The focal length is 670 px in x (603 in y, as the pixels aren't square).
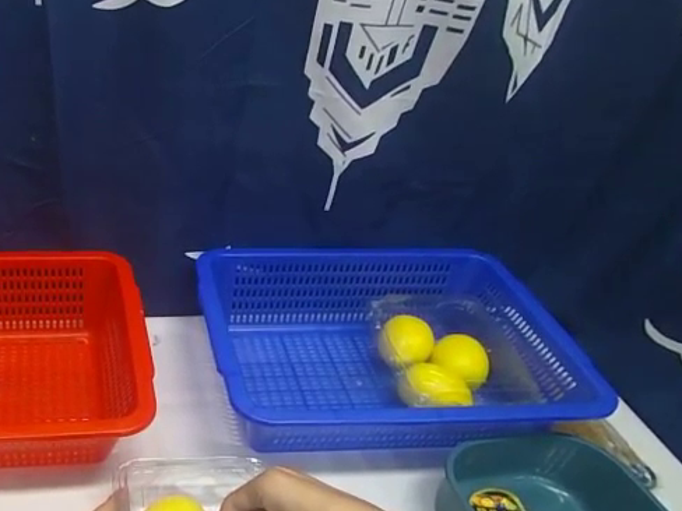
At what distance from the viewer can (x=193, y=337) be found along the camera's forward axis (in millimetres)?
747

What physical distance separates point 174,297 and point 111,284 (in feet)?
0.324

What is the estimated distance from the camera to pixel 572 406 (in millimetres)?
692

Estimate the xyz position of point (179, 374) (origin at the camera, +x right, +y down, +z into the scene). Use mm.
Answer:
(-171, 143, 703)

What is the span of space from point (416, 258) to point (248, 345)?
21.5 centimetres

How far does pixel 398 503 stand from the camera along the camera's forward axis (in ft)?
2.024

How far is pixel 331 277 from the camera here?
0.773 meters

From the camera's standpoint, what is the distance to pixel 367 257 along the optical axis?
2.570 feet

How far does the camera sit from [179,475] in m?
0.503

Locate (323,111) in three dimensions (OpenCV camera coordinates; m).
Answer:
(-0.019, -0.148, 0.659)

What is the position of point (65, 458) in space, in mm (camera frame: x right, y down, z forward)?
(-233, 197, 529)

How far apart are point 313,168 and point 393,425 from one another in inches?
11.37

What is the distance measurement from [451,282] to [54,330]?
1.495ft

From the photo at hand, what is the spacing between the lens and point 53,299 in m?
0.679

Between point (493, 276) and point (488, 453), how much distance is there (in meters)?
0.236

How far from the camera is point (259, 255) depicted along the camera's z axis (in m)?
0.738

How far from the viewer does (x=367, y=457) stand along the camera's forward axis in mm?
661
